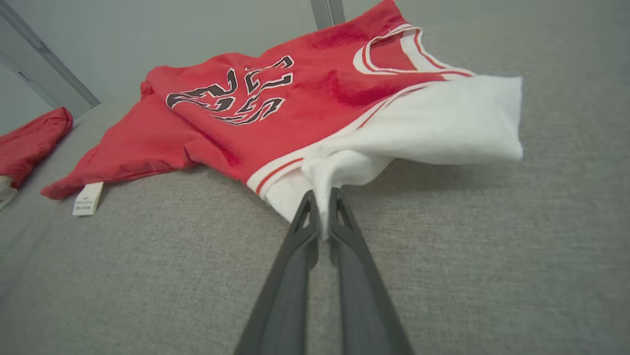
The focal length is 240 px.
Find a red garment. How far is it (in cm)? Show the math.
Position in the image: (230, 112)
Edges: (71, 172), (442, 63)
Size in the image = √((442 − 71)² + (172 − 63)²) = 387 px
Real size ≈ 37.6 cm
Distance from the camera = focal length × real size ÷ size in the image = 240 × 37.6 ÷ 387 = 23.3 cm
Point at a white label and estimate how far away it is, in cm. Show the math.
Position in the image: (86, 202)
Edges: (82, 215), (91, 183)
Size in the image = √((91 − 82)² + (215 − 183)²) = 33 px
Real size ≈ 3.0 cm
Distance from the camera = focal length × real size ÷ size in the image = 240 × 3.0 ÷ 33 = 21.8 cm
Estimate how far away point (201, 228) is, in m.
0.162
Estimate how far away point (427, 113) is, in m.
0.120
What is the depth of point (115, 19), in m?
0.694
